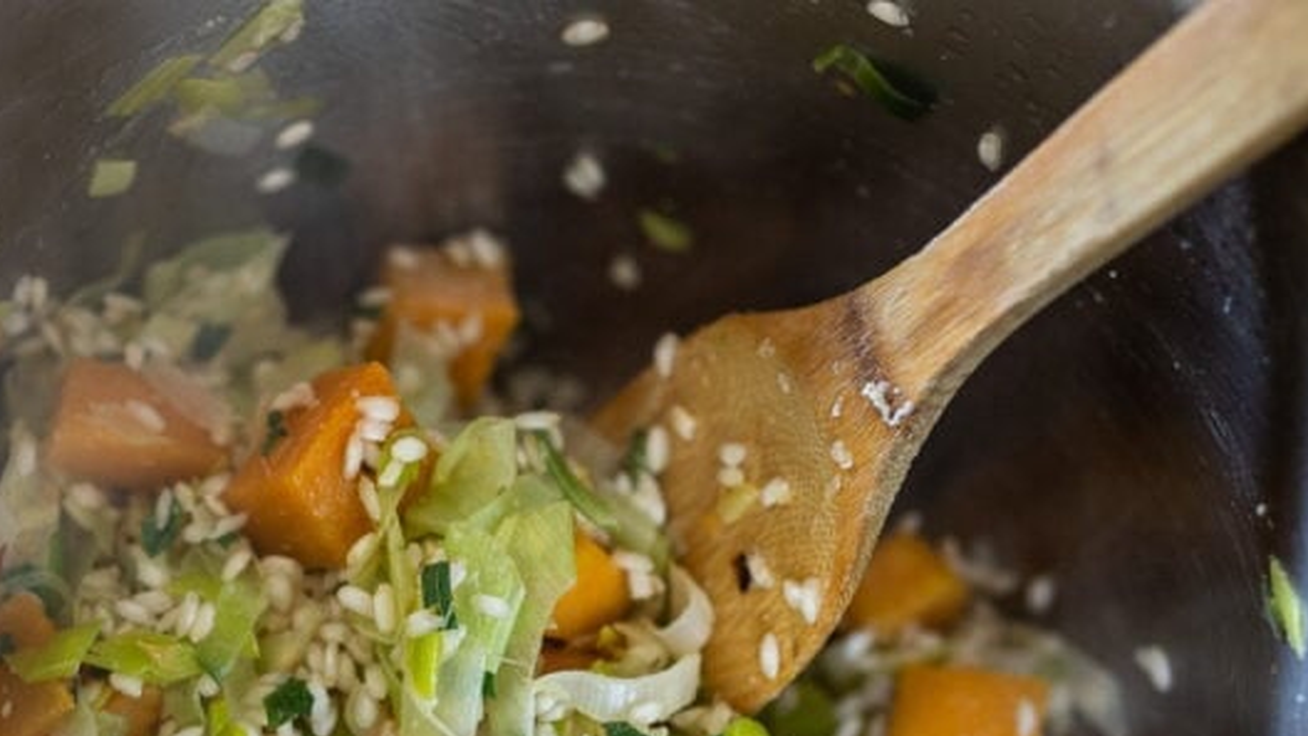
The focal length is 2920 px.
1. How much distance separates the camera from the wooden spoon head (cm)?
40.6
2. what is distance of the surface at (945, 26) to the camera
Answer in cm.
38.3
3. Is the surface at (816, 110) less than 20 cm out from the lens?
No.
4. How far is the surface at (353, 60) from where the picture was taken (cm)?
40.7
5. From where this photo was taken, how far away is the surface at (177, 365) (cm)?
42.3
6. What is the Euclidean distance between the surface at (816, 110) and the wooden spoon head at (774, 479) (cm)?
5.2
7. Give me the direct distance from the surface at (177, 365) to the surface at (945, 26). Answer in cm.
11.9
